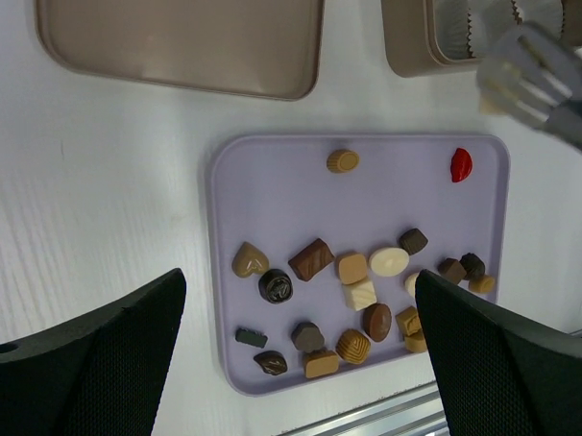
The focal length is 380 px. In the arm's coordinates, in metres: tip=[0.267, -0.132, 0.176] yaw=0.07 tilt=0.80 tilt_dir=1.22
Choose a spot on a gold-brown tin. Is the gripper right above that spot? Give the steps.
Gold-brown tin: at (413, 43)
Where the gripper would land: (221, 224)
Gap right in the image ≈ 0.144 m
Gap up in the image ≈ 0.139 m
Image right, in the arm's axes = (cos(yaw), sin(yaw)) = (cos(0.07), sin(0.07)) = (0.998, 0.070)
Image up, in the arm's axes = (-sin(yaw), cos(yaw)) = (-0.070, 0.998)
Move = gap right × image right + gap up × image up = 0.144 × (0.998, 0.070) + 0.139 × (-0.070, 0.998) = (0.134, 0.149) m
Target = tip + move = (0.267, -0.132) + (0.134, 0.149) = (0.401, 0.017) m
Length of the move = √(0.134² + 0.149²) = 0.200 m
Lined up (within 0.02 m)? 0.200 ≥ 0.02, so no
